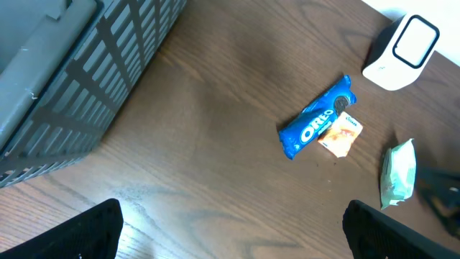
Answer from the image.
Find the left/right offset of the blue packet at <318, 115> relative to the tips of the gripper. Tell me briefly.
15.4 cm right, approximately.
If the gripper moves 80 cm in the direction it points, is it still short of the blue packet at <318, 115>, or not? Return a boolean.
false
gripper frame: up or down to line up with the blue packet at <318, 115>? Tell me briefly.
It's down in the gripper's frame.
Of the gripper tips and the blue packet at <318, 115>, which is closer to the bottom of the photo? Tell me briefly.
The gripper tips are nearer the bottom of the photo than the blue packet at <318, 115>.
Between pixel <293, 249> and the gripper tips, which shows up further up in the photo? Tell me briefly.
In the photo, the gripper tips appear further up.
